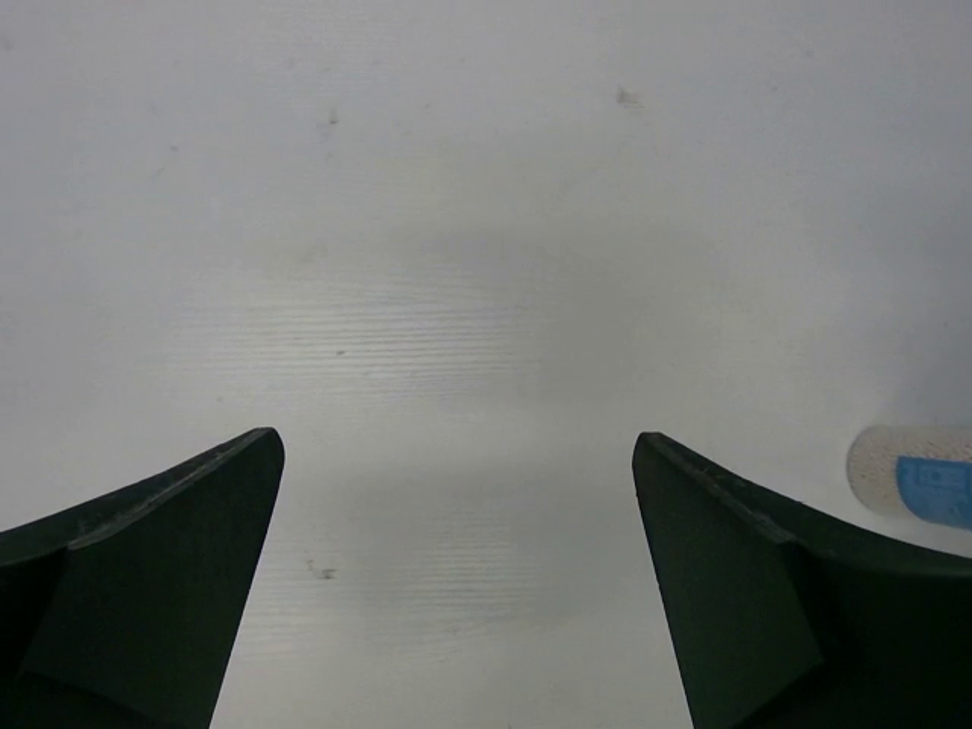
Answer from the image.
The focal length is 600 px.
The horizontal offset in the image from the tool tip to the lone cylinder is 0.263 metres to the right.
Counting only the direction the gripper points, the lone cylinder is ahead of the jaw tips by 0.093 metres.
